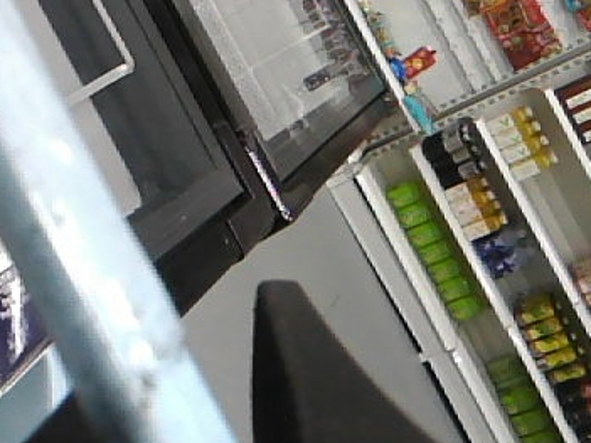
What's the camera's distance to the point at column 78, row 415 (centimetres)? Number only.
8.4
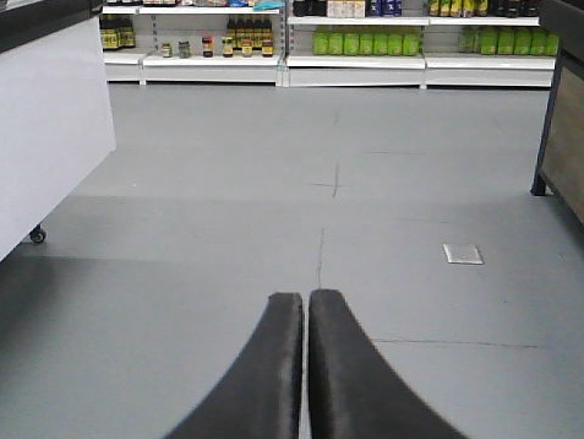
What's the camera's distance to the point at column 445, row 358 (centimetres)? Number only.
153.3
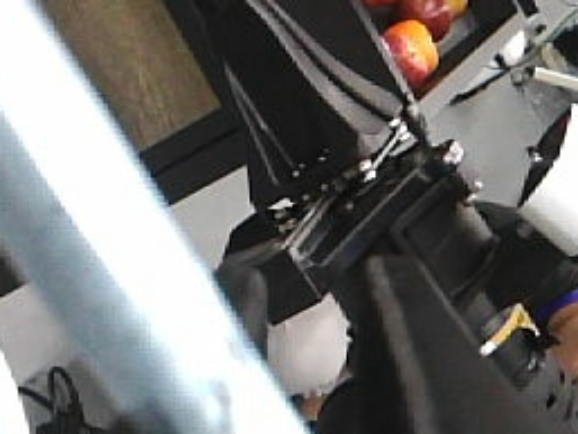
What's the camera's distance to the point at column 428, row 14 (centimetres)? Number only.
131.7
